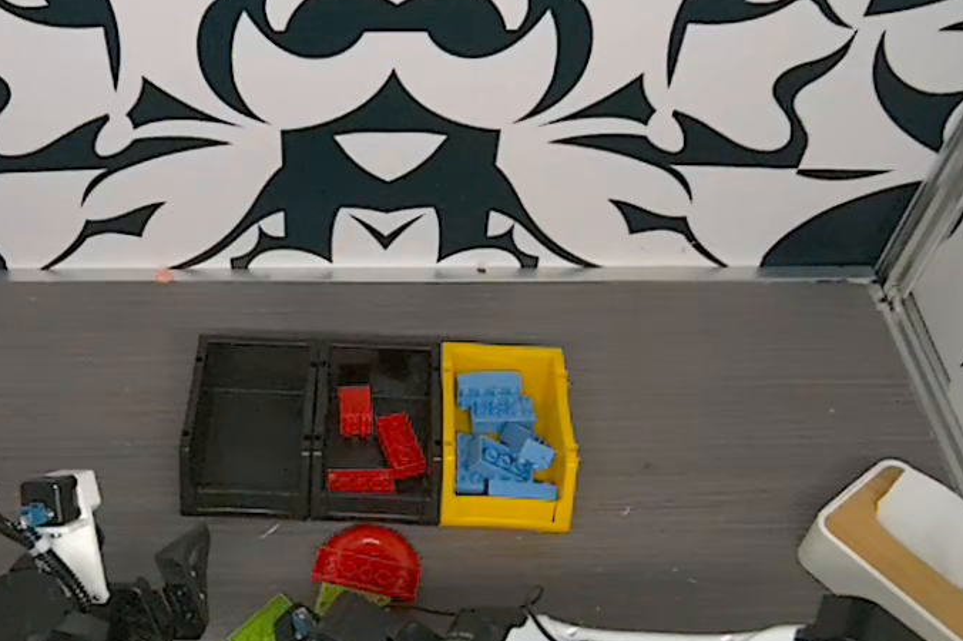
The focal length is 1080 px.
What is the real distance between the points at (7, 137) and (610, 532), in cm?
73.9
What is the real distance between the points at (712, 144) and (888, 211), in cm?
23.6
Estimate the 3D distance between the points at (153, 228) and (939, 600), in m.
0.871
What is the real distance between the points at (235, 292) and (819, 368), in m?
0.678
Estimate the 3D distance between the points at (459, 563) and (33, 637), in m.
0.471
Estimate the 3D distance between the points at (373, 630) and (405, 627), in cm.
2.1
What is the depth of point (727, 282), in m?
1.279
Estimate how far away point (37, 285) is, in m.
1.259
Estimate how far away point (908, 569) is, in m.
0.950
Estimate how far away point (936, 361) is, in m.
1.235
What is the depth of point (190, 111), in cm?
113.0
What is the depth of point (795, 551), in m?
1.010
